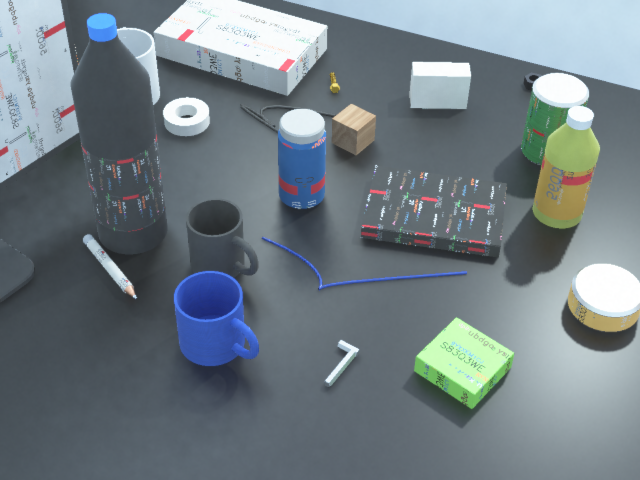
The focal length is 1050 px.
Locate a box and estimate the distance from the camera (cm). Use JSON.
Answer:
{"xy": [439, 85], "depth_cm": 149.8}

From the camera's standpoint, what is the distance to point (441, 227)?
52.04 inches

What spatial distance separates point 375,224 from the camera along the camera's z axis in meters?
1.32

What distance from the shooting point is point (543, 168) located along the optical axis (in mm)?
1317

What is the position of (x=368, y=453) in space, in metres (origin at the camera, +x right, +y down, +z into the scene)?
(0.051, 0.225, 1.104)

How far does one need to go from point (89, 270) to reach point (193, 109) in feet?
1.06

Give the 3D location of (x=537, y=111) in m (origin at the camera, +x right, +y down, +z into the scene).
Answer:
(0.288, -0.170, 1.386)

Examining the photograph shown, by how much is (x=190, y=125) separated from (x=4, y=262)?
332 millimetres

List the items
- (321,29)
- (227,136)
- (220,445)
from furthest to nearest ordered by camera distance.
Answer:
(321,29), (227,136), (220,445)

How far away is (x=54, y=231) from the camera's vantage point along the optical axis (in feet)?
4.38

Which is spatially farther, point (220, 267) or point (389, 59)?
point (389, 59)

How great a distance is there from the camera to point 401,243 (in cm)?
132.8

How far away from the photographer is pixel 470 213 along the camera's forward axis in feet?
4.40

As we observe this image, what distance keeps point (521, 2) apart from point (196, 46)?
583 millimetres

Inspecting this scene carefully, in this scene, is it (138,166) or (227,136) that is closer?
(138,166)

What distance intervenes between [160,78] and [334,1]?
49.5cm

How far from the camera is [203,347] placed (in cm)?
116.1

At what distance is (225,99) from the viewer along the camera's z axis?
1535mm

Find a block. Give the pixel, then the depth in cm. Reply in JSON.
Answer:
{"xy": [353, 129], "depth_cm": 142.3}
